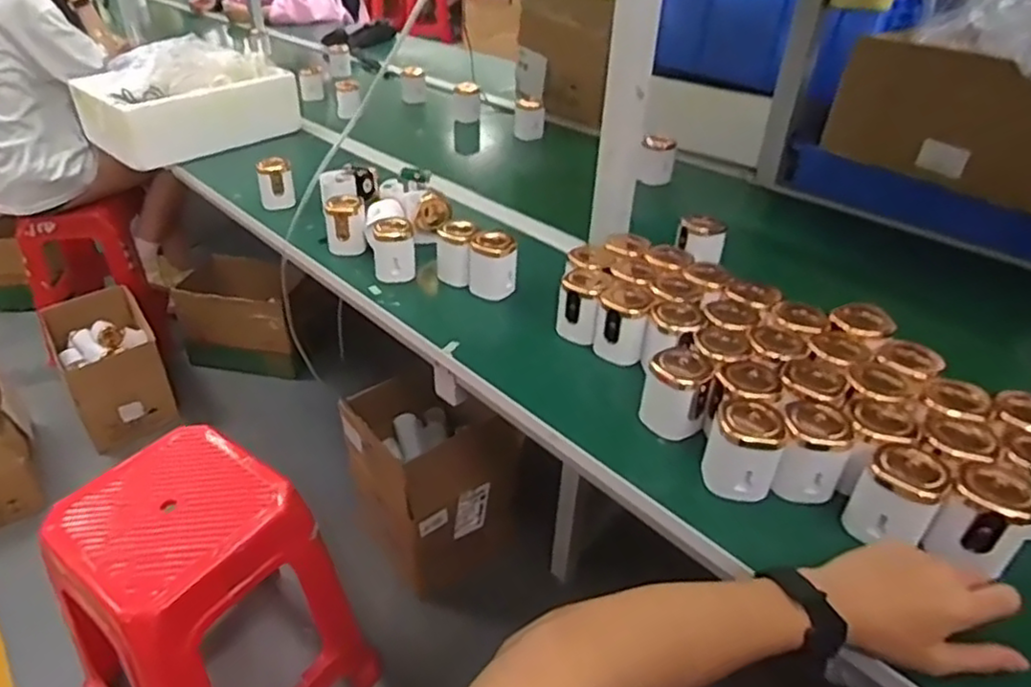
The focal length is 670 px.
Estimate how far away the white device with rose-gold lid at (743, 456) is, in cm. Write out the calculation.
Opposite edges: (755, 400), (730, 500)
Actual span: about 9.0 cm
Span in pixels = sqrt((755 - 730)^2 + (500 - 400)^2) = 103 px
Distance from the camera = focal length * actual span / span in pixels = 670 * 9.0 / 103 = 58.5 cm
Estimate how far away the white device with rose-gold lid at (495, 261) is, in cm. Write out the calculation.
Opposite edges: (492, 230), (492, 301)
Actual span: about 9.1 cm
Span in pixels = 301 - 230 = 71 px
Distance from the camera = focal length * actual span / span in pixels = 670 * 9.1 / 71 = 85.9 cm
